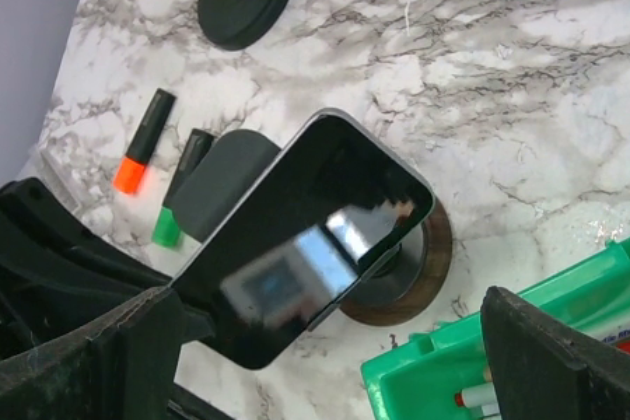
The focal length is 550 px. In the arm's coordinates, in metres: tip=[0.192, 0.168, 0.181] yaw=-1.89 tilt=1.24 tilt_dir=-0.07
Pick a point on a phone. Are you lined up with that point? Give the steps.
Phone: at (335, 203)
Going straight down, the gripper lands at: (471, 328)
Error right in the image ≈ -0.054 m
Error up in the image ≈ 0.060 m
Image right, in the arm's axes = (cos(yaw), sin(yaw)) = (cos(-1.89), sin(-1.89)) = (-0.314, -0.949)
Image up, in the arm's axes = (-sin(yaw), cos(yaw)) = (0.949, -0.314)
Move = error right × image right + error up × image up = -0.054 × (-0.314, -0.949) + 0.060 × (0.949, -0.314) = (0.074, 0.032) m
Goal = tip + move = (0.192, 0.168) + (0.074, 0.032) = (0.266, 0.200) m
Distance to move = √(0.074² + 0.032²) = 0.081 m
Lined up (within 0.02 m)? 0.081 ≥ 0.02, so no
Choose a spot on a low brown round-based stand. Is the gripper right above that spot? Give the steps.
Low brown round-based stand: at (409, 280)
Going straight down, the gripper lands at: (471, 328)
Error right in the image ≈ -0.068 m
Error up in the image ≈ 0.039 m
Image right, in the arm's axes = (cos(yaw), sin(yaw)) = (cos(-1.89), sin(-1.89)) = (-0.314, -0.949)
Image up, in the arm's axes = (-sin(yaw), cos(yaw)) = (0.949, -0.314)
Move = error right × image right + error up × image up = -0.068 × (-0.314, -0.949) + 0.039 × (0.949, -0.314) = (0.058, 0.052) m
Goal = tip + move = (0.192, 0.168) + (0.058, 0.052) = (0.250, 0.220) m
Distance to move = √(0.058² + 0.052²) = 0.078 m
Lined up (within 0.02 m)? 0.078 ≥ 0.02, so no
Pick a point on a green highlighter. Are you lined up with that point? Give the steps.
Green highlighter: at (164, 233)
Going straight down, the gripper lands at: (471, 328)
Error right in the image ≈ -0.303 m
Error up in the image ≈ 0.111 m
Image right, in the arm's axes = (cos(yaw), sin(yaw)) = (cos(-1.89), sin(-1.89)) = (-0.314, -0.949)
Image up, in the arm's axes = (-sin(yaw), cos(yaw)) = (0.949, -0.314)
Move = error right × image right + error up × image up = -0.303 × (-0.314, -0.949) + 0.111 × (0.949, -0.314) = (0.200, 0.253) m
Goal = tip + move = (0.192, 0.168) + (0.200, 0.253) = (0.392, 0.421) m
Distance to move = √(0.200² + 0.253²) = 0.323 m
Lined up (within 0.02 m)? 0.323 ≥ 0.02, so no
